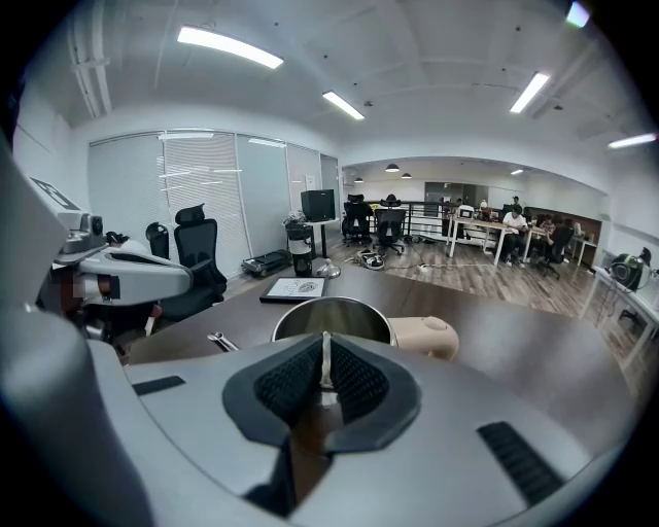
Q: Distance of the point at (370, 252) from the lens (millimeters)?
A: 2640
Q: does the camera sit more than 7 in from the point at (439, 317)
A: Yes
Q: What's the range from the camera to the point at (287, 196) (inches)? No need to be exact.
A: 120
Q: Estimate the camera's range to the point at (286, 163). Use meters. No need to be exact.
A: 2.86
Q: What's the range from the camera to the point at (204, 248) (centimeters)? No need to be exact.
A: 116
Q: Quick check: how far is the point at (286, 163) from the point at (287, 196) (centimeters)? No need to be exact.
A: 70
